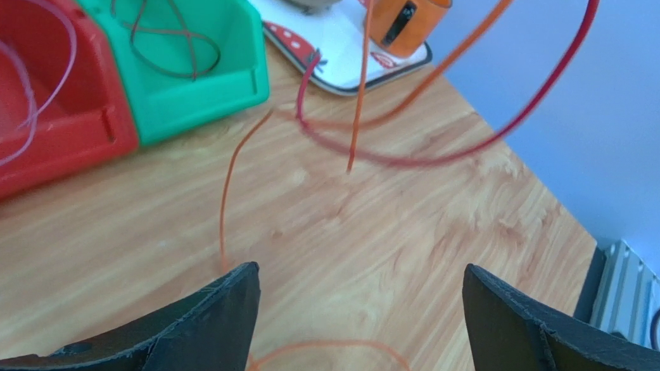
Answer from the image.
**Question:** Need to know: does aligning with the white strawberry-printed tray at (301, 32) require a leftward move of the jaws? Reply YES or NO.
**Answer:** YES

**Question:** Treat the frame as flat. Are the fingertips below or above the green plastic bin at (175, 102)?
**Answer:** Below

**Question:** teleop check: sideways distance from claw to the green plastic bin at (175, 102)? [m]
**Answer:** Left by 0.126 m

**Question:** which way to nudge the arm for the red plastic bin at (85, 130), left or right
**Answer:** Left

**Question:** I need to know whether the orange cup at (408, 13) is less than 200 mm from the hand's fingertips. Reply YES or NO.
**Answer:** NO

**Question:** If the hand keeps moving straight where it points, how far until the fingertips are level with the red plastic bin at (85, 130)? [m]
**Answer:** 0.108 m

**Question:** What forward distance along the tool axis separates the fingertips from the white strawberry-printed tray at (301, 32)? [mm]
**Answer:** 386 mm

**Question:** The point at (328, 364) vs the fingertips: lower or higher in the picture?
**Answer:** Lower

